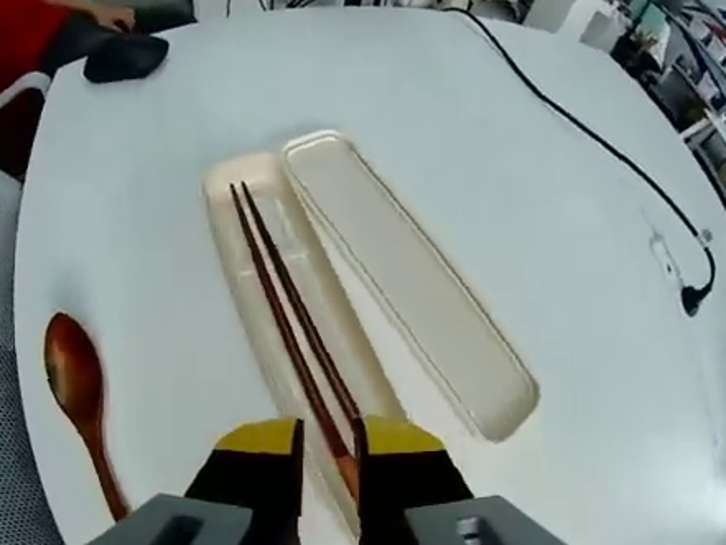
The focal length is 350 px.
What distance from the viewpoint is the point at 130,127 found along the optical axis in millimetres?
220

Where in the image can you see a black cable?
(606, 149)

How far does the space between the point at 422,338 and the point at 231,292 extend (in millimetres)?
112

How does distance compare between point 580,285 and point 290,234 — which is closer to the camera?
point 290,234

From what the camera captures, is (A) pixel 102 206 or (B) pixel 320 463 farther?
(A) pixel 102 206

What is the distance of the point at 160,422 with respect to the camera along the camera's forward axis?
0.482 ft

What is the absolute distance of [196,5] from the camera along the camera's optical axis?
1.320 m

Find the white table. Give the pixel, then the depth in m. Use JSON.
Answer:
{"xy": [173, 125], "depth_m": 0.228}

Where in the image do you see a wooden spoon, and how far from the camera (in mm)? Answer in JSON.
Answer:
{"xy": [86, 405], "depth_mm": 131}

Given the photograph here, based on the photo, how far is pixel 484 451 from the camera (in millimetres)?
175

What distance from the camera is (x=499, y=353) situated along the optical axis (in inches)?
7.93

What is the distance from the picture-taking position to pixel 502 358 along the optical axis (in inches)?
7.90

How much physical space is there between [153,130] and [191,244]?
0.385ft

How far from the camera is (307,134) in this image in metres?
0.246

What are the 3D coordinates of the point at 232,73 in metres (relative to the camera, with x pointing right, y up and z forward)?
(-0.115, 0.184, 0.266)

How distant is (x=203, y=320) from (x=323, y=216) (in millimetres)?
97

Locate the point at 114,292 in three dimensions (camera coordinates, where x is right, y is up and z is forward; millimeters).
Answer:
(-147, -13, 168)

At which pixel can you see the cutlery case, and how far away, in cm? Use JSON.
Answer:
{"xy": [254, 310], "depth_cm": 18.2}

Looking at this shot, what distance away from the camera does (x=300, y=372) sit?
6.75 inches

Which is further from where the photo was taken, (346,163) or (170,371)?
(346,163)

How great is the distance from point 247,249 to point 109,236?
98mm
